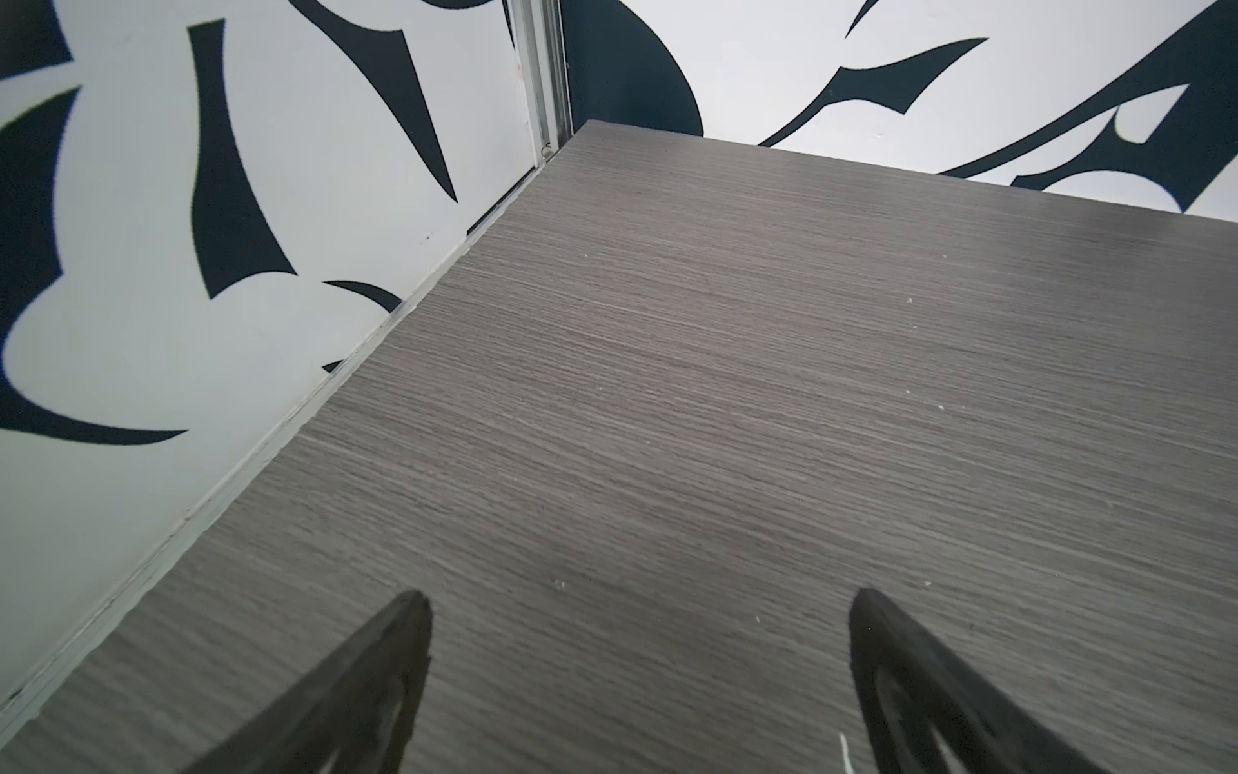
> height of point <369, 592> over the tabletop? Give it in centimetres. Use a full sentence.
Point <369, 592> is 0.0 centimeters above the tabletop.
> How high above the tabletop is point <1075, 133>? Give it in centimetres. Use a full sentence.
Relative to the tabletop, the height of point <1075, 133> is 3.1 centimeters.
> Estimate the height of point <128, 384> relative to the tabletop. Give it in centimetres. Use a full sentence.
Relative to the tabletop, the height of point <128, 384> is 1.7 centimeters.
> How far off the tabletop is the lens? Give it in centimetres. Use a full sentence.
The camera is 16.8 centimeters above the tabletop.
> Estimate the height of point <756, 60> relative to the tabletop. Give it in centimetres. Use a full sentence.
Measured up from the tabletop, point <756, 60> is at 5.6 centimeters.
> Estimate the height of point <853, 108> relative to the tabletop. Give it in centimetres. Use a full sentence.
Point <853, 108> is 2.9 centimeters above the tabletop.
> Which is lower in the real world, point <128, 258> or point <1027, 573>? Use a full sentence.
The one that's lower is point <1027, 573>.
